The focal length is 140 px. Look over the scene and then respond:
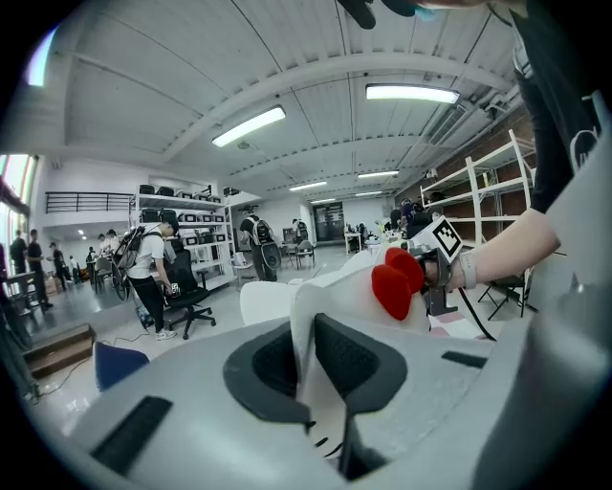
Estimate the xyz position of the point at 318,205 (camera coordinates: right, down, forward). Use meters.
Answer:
(0.438, -1.422, 5.196)

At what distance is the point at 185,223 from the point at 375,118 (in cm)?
390.3

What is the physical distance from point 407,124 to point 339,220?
11.565ft

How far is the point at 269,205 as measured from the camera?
500.1 centimetres

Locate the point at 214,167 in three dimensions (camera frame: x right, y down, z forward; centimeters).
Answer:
(-231.5, -193.3, 302.0)

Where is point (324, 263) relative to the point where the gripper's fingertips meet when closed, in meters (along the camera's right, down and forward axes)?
(0.515, 0.534, 4.124)

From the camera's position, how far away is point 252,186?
182.53 inches

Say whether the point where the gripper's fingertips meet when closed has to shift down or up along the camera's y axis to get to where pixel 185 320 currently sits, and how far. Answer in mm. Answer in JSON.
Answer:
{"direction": "down", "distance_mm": 950}

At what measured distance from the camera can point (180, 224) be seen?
2.10 m

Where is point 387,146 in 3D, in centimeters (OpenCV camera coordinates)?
(188.7, -227.1, 275.0)

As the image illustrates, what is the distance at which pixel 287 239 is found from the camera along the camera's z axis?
16.322 feet

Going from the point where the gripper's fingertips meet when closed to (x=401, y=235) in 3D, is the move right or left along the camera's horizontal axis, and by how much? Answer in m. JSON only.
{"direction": "right", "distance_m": 1.476}

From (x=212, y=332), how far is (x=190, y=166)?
11.292 feet

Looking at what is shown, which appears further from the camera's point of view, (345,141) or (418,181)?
(418,181)

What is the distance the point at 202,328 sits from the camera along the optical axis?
147.1 centimetres

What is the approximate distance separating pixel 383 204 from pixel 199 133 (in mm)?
5485

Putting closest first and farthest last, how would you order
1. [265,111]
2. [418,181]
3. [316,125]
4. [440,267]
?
[440,267], [265,111], [316,125], [418,181]

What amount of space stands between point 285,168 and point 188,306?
12.714ft

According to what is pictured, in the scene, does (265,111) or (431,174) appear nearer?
(265,111)

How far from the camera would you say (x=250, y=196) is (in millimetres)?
5011

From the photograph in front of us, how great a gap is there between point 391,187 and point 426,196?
5.021 ft

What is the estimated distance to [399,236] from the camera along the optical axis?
6.596 ft

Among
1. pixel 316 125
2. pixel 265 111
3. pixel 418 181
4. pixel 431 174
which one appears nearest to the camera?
pixel 265 111

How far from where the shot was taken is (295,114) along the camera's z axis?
6.004 feet

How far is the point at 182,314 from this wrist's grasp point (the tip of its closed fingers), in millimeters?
2443

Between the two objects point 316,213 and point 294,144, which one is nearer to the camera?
point 294,144

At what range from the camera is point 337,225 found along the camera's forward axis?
5.12 m
